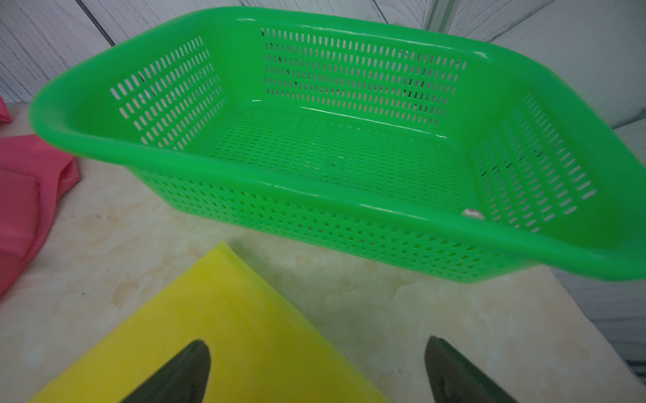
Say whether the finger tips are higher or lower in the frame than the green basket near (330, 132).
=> Lower
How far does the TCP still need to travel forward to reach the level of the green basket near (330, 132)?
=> 23.3 cm
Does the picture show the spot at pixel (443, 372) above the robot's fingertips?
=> No
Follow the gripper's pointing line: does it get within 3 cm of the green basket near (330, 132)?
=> No
